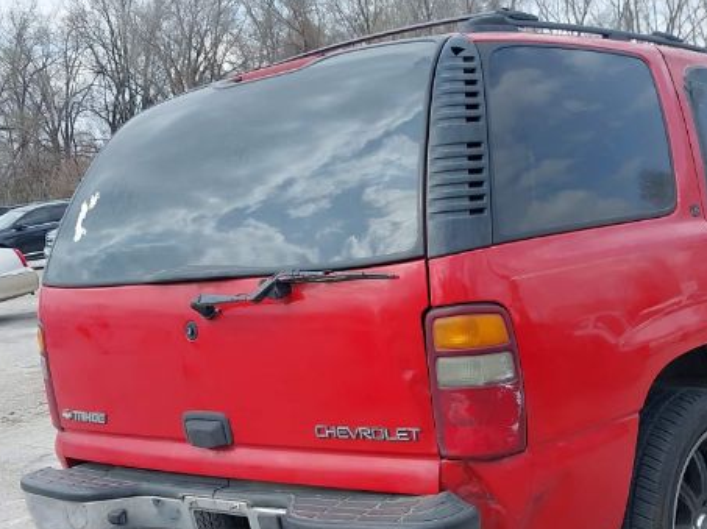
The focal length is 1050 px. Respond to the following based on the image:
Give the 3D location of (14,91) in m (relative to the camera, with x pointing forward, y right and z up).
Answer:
(61.77, -18.74, 9.56)

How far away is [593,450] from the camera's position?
2.80 meters

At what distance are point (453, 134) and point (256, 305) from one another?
2.32ft

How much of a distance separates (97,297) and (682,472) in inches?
74.7

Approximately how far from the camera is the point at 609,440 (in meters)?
2.85

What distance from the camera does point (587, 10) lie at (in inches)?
1429

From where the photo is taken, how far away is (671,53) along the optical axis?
3745 millimetres

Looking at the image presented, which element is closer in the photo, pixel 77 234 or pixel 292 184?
pixel 292 184

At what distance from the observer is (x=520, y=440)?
2.62 metres

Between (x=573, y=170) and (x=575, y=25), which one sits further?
(x=575, y=25)

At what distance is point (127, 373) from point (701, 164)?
2.02m

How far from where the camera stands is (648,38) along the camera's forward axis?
3.87 m

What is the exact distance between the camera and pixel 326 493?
9.34ft

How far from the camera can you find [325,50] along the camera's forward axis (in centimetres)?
346

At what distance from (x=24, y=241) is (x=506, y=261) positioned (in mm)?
22537

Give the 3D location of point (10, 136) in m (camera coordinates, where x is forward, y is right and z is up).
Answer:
(61.39, -18.94, 7.01)

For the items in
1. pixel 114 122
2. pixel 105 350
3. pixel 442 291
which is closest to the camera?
pixel 442 291

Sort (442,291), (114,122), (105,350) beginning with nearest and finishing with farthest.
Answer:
(442,291) < (105,350) < (114,122)

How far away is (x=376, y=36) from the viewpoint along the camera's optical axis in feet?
11.1

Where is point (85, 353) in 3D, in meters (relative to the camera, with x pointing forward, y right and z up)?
(3.48, -0.86, -0.29)

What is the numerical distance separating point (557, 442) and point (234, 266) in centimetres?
103

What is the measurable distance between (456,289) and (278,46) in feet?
166

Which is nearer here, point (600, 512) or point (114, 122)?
point (600, 512)
